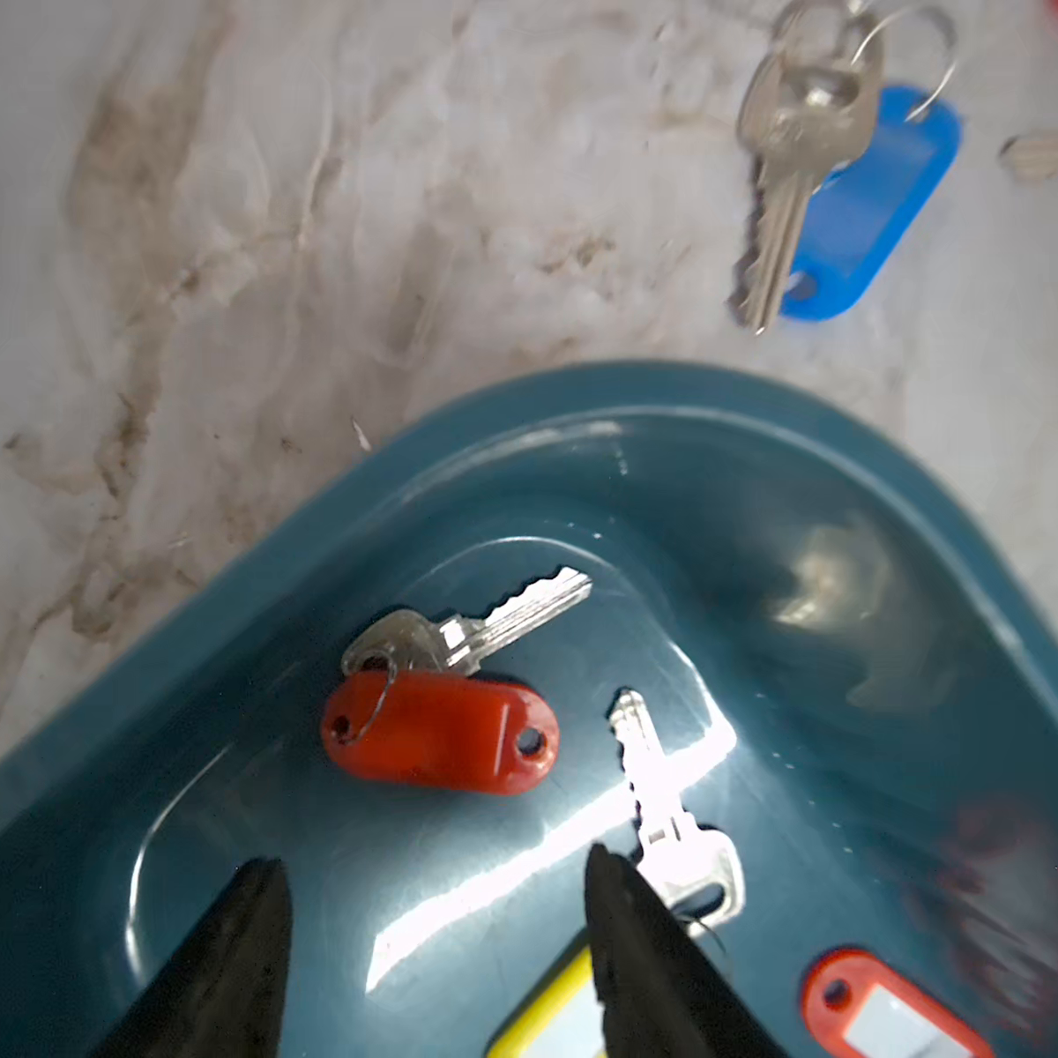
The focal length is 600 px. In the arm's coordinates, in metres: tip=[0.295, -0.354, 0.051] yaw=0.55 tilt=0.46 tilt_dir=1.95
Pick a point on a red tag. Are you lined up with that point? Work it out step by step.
Red tag: pixel (459, 733)
Where the gripper would land: (431, 811)
Gap right in the image ≈ 0.005 m
Gap up in the image ≈ 0.017 m
Image right, in the arm's axes = (cos(yaw), sin(yaw)) = (cos(0.55), sin(0.55)) = (0.853, 0.523)
Image up, in the arm's axes = (-sin(yaw), cos(yaw)) = (-0.523, 0.853)
Move = gap right × image right + gap up × image up = 0.005 × (0.853, 0.523) + 0.017 × (-0.523, 0.853) = (-0.005, 0.017) m
Target = tip + move = (0.295, -0.354) + (-0.005, 0.017) = (0.290, -0.337) m
Distance to move = √((-0.005)² + 0.017²) = 0.018 m
Lined up (within 0.02 m)? 0.018 < 0.02, so yes
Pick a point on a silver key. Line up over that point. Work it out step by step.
Silver key: pixel (406, 641)
Where the gripper would land: (431, 811)
Gap right in the image ≈ -0.005 m
Gap up in the image ≈ 0.034 m
Image right, in the arm's axes = (cos(yaw), sin(yaw)) = (cos(0.55), sin(0.55)) = (0.853, 0.523)
Image up, in the arm's axes = (-sin(yaw), cos(yaw)) = (-0.523, 0.853)
Move = gap right × image right + gap up × image up = -0.005 × (0.853, 0.523) + 0.034 × (-0.523, 0.853) = (-0.022, 0.026) m
Target = tip + move = (0.295, -0.354) + (-0.022, 0.026) = (0.273, -0.328) m
Distance to move = √((-0.022)² + 0.026²) = 0.034 m
Lined up to begin with (within 0.02 m)? 0.034 ≥ 0.02, so no
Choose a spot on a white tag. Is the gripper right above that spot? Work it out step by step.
White tag: pixel (882, 1019)
Where the gripper would land: (431, 811)
Gap right in the image ≈ 0.096 m
Gap up in the image ≈ -0.045 m
Image right, in the arm's axes = (cos(yaw), sin(yaw)) = (cos(0.55), sin(0.55)) = (0.853, 0.523)
Image up, in the arm's axes = (-sin(yaw), cos(yaw)) = (-0.523, 0.853)
Move = gap right × image right + gap up × image up = 0.096 × (0.853, 0.523) + (-0.045) × (-0.523, 0.853) = (0.105, 0.012) m
Target = tip + move = (0.295, -0.354) + (0.105, 0.012) = (0.400, -0.342) m
Distance to move = √(0.105² + 0.012²) = 0.106 m
Lined up (within 0.02 m)? 0.106 ≥ 0.02, so no
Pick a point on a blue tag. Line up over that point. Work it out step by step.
Blue tag: pixel (870, 200)
Where the gripper would land: (431, 811)
Gap right in the image ≈ 0.088 m
Gap up in the image ≈ 0.114 m
Image right, in the arm's axes = (cos(yaw), sin(yaw)) = (cos(0.55), sin(0.55)) = (0.853, 0.523)
Image up, in the arm's axes = (-sin(yaw), cos(yaw)) = (-0.523, 0.853)
Move = gap right × image right + gap up × image up = 0.088 × (0.853, 0.523) + 0.114 × (-0.523, 0.853) = (0.015, 0.143) m
Target = tip + move = (0.295, -0.354) + (0.015, 0.143) = (0.310, -0.211) m
Distance to move = √(0.015² + 0.143²) = 0.144 m
Lined up to begin with (within 0.02 m)? 0.144 ≥ 0.02, so no
